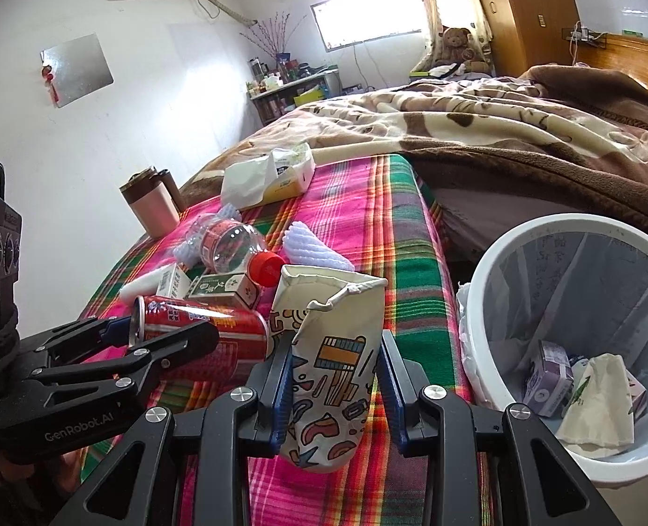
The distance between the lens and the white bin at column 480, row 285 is seven inches.
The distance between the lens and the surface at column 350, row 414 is four inches.
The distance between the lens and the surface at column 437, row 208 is eighteen inches.
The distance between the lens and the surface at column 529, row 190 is fifteen inches.
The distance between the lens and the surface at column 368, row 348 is four inches.
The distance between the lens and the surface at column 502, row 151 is sixteen inches.
